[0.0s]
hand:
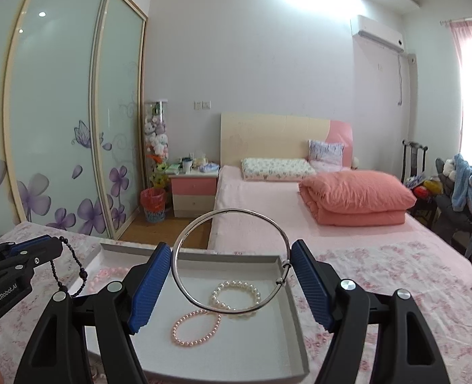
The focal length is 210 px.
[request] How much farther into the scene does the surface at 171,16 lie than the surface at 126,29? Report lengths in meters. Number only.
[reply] 0.32
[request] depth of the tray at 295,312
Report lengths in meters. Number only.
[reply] 0.21
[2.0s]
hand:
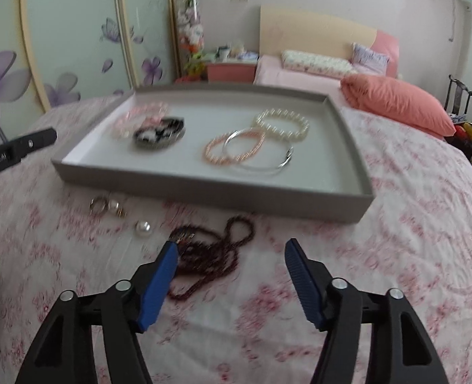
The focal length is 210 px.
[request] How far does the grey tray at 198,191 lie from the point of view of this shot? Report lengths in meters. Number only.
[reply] 0.15
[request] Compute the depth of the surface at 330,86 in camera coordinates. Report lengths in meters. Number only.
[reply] 1.22
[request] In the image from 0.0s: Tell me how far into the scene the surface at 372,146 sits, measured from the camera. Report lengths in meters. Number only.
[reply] 2.19
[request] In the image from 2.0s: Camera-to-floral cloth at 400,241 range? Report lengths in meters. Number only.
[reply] 0.14
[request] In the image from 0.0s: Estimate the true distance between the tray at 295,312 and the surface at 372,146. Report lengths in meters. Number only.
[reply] 2.68
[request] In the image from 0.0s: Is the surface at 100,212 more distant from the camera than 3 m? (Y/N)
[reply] N
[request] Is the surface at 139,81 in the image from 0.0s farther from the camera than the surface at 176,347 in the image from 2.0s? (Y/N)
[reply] Y
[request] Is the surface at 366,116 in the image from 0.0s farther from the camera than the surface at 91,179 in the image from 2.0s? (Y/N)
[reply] Y
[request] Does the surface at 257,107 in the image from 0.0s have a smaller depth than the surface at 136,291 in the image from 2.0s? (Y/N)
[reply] N
